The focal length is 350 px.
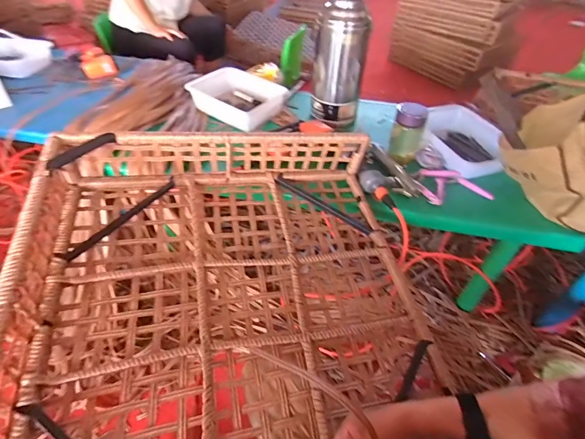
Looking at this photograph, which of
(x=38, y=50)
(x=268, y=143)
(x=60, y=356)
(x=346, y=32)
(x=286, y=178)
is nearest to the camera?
(x=60, y=356)

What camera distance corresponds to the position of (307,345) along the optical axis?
568 mm

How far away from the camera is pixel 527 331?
112.4 cm

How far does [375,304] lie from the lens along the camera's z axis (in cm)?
65.4

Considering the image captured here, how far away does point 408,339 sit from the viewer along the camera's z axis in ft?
2.017

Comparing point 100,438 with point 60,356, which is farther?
point 60,356

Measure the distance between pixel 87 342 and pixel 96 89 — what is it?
108.2 cm

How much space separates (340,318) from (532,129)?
82.5cm

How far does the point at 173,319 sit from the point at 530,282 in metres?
1.351

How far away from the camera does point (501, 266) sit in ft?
4.544

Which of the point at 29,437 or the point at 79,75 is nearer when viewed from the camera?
the point at 29,437

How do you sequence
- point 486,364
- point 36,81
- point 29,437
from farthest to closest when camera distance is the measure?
point 36,81 → point 486,364 → point 29,437

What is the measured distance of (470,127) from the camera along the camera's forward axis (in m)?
1.169

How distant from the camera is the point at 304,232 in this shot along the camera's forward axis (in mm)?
751

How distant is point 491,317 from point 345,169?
0.744 m

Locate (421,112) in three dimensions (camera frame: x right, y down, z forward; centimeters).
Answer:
(33.2, -27.7, 89.2)

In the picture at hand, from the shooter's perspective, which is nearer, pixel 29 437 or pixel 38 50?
pixel 29 437

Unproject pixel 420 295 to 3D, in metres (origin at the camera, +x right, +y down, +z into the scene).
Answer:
(0.447, 0.267, 1.206)

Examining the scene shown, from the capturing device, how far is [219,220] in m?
0.731

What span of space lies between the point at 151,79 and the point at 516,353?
154.0 cm

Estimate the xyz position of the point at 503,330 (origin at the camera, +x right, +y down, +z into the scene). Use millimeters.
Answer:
(683, 359, 1119)

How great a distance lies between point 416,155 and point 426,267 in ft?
1.825

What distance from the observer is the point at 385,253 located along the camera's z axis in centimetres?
72.2
